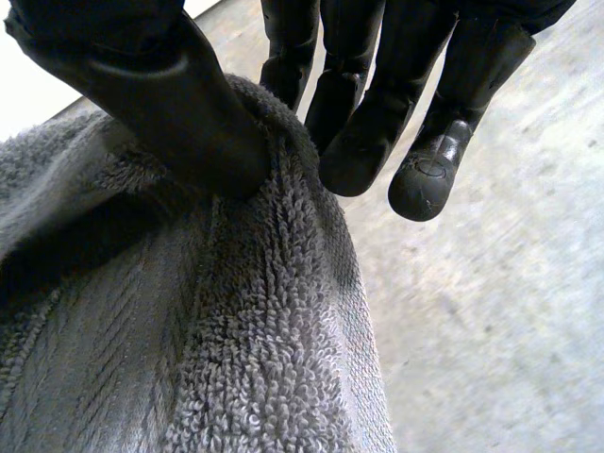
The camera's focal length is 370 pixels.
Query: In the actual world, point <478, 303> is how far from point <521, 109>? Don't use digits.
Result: Thirty-nine centimetres.
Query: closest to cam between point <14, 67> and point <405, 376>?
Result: Point <405, 376>.
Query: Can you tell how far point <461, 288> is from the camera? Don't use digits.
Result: Sixty-seven centimetres.
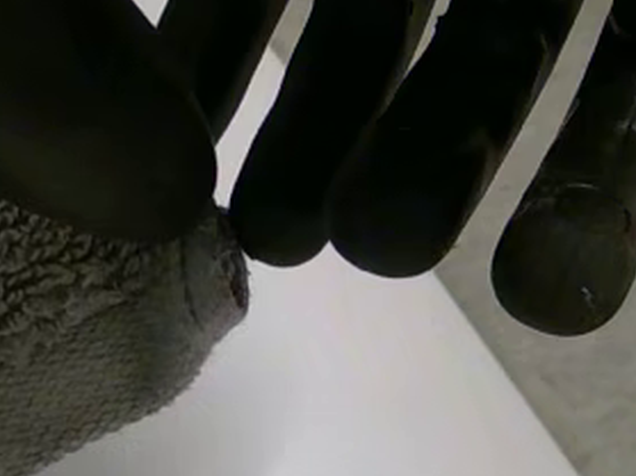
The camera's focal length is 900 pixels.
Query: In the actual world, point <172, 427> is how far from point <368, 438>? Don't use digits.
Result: Eleven centimetres.
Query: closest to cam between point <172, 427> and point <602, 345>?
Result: Point <172, 427>.
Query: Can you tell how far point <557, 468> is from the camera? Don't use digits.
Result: Fifty centimetres.
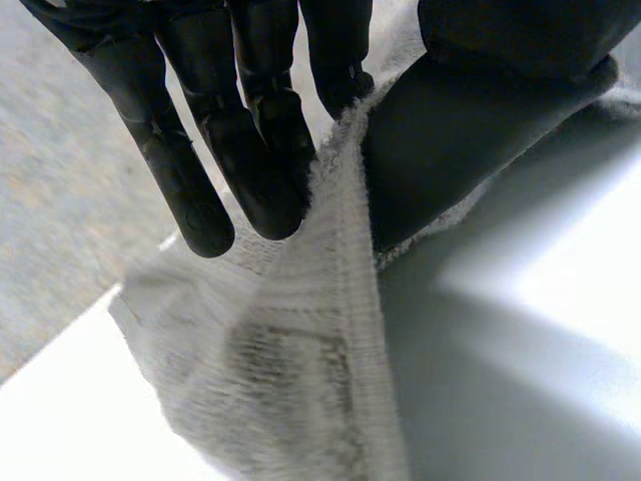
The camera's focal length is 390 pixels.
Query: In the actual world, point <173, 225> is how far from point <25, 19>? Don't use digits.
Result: Twenty-eight centimetres.
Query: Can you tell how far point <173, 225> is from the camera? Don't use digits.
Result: Fifty-five centimetres.
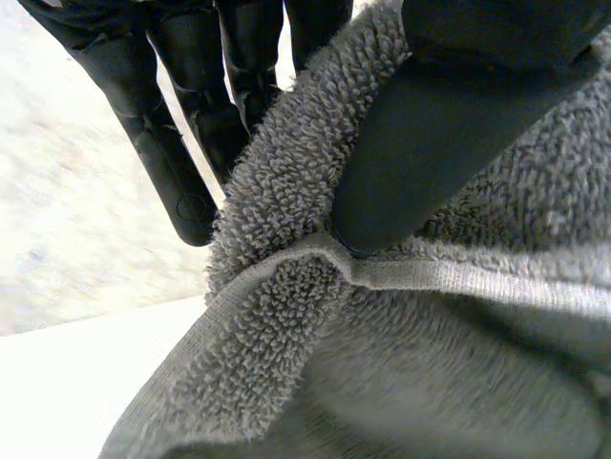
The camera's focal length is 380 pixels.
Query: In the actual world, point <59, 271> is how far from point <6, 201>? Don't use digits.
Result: Eleven centimetres.
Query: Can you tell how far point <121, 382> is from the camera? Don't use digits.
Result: Thirty-eight centimetres.
